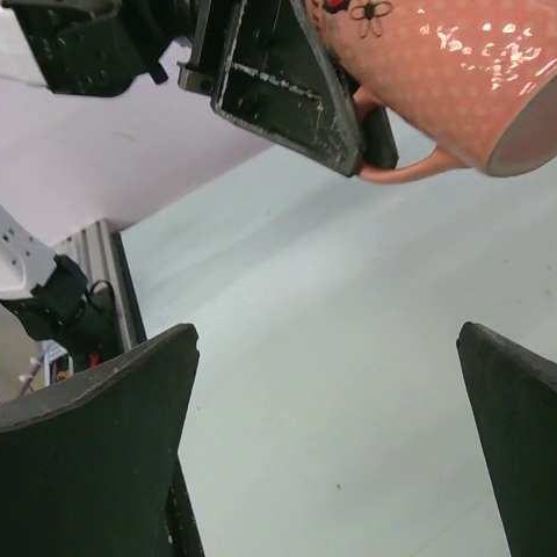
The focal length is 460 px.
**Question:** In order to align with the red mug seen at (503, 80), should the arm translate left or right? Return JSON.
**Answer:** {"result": "right"}

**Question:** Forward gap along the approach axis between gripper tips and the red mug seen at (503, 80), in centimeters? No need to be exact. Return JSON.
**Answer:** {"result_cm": 3}

